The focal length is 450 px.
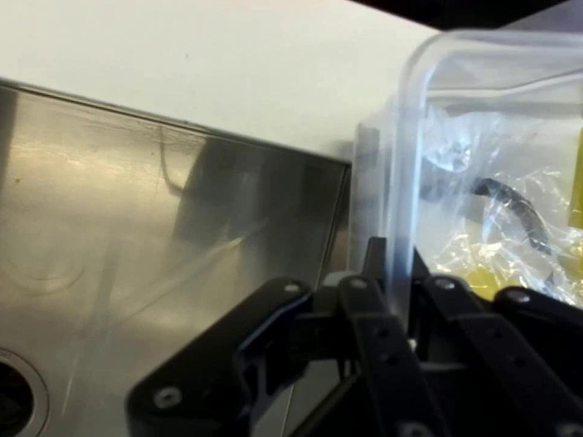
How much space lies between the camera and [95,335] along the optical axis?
41.4cm

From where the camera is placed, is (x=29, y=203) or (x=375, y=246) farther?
(x=29, y=203)

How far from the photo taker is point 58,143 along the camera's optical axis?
38.3cm

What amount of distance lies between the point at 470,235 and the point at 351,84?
0.106 metres

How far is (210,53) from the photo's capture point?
0.773 ft

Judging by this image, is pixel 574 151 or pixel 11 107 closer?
pixel 574 151

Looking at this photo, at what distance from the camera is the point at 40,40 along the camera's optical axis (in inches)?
8.70

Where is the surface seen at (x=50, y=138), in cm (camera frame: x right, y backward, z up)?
(-20.3, -38.2, 6.7)

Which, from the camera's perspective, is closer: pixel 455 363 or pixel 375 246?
pixel 455 363

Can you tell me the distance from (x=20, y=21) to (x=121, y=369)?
0.314 meters

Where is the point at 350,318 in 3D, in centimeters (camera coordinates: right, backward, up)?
(1.4, -10.5, -2.4)

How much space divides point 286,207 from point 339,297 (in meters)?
0.310

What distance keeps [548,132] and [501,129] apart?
0.026 metres

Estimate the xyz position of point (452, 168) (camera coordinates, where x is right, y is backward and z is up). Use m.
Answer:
(0.078, -0.214, 0.024)

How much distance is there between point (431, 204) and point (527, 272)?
0.063m

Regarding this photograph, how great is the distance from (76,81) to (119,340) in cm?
27.0

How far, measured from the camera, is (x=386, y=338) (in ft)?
0.310

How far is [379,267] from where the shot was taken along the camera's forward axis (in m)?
0.141

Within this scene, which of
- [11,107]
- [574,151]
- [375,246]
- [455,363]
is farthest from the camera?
[11,107]

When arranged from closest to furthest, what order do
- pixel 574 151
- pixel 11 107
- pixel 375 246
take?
pixel 375 246 → pixel 574 151 → pixel 11 107

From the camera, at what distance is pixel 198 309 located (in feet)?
1.399

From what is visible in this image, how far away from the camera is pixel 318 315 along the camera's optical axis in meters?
0.115

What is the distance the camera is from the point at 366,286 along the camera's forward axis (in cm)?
12.5
